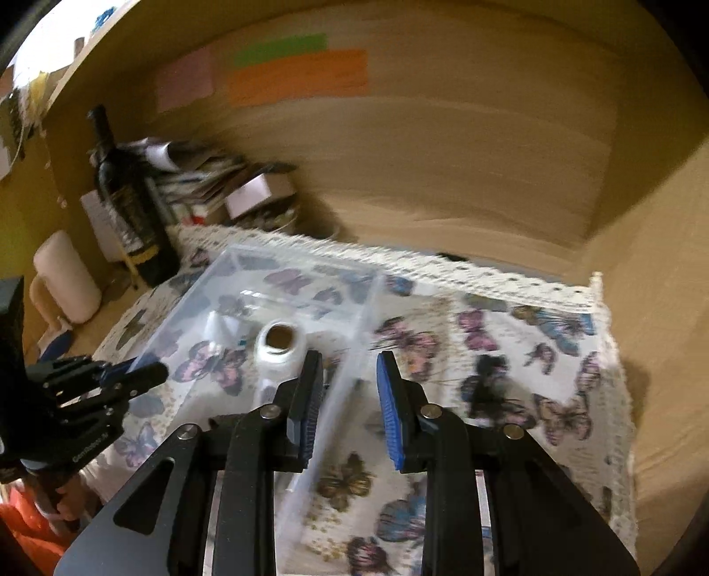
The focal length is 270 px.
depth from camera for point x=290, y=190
371 millimeters
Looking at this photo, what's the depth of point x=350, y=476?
170 millimeters
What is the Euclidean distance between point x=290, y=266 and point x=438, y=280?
179 millimeters
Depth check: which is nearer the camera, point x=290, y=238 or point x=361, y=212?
Point x=290, y=238
